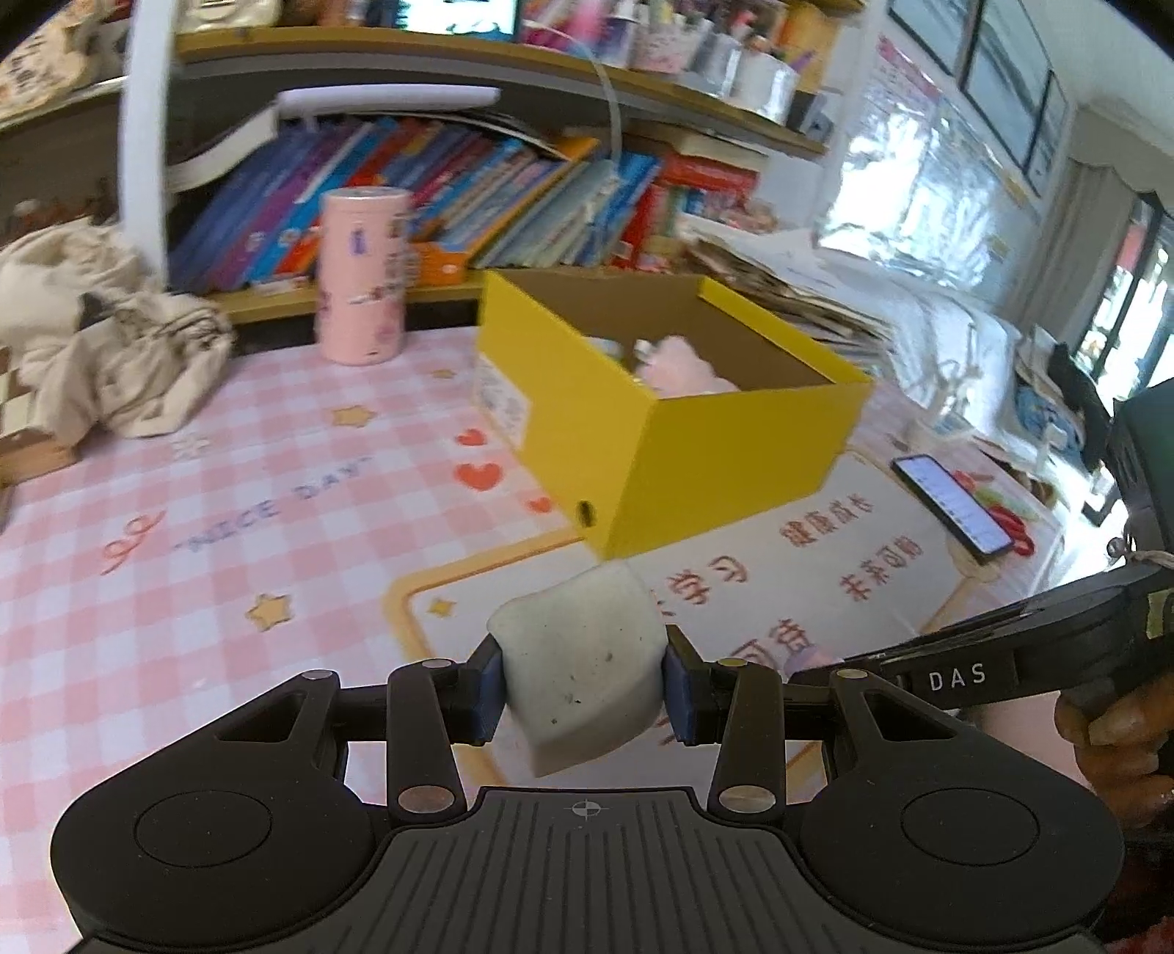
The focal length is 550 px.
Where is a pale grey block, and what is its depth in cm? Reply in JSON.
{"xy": [580, 668], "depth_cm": 13.0}
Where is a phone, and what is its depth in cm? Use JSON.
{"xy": [954, 503], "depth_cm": 50.3}
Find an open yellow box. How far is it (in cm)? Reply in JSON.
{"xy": [683, 434], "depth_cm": 30.4}
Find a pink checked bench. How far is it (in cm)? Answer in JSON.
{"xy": [221, 558], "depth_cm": 27.9}
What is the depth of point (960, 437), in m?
0.63
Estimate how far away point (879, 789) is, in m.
0.06
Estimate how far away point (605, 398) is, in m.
0.31
